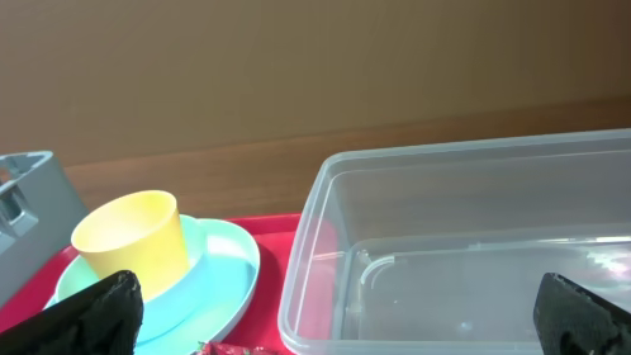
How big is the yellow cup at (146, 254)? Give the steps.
Actual size: about 8.5 cm
Edges: (111, 202), (168, 288)
Apparent size = sqrt((168 - 111)^2 + (288 - 202)^2) = 103 px
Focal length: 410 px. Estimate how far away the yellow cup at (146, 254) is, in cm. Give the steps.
Depth = focal length * actual size / apparent size = 410 * 8.5 / 103 = 33.8 cm
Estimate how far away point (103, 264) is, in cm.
29.2
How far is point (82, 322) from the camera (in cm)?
7.3
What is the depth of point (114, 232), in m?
0.315
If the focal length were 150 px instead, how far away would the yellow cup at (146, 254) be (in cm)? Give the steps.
Depth = focal length * actual size / apparent size = 150 * 8.5 / 103 = 12.4 cm
